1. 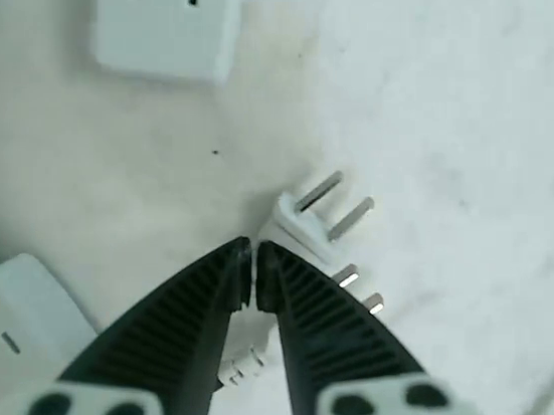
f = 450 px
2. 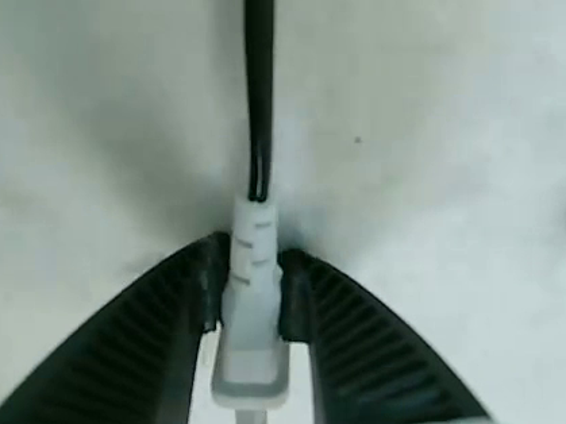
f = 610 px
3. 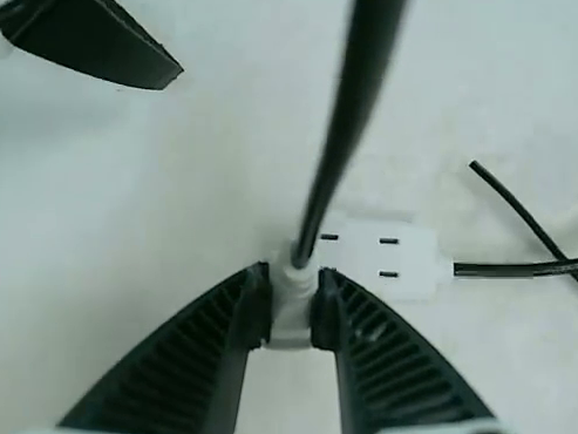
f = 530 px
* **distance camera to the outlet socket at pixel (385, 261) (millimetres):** 196
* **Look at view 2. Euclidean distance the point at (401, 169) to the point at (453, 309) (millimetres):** 32
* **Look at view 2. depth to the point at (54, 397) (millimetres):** 89
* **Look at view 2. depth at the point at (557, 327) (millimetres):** 111
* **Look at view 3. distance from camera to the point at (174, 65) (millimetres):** 178
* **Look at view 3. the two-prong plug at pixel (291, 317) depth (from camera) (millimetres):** 135
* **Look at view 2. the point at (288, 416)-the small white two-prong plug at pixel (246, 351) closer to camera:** small white two-prong plug at pixel (246, 351)
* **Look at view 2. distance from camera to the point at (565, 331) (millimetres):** 111
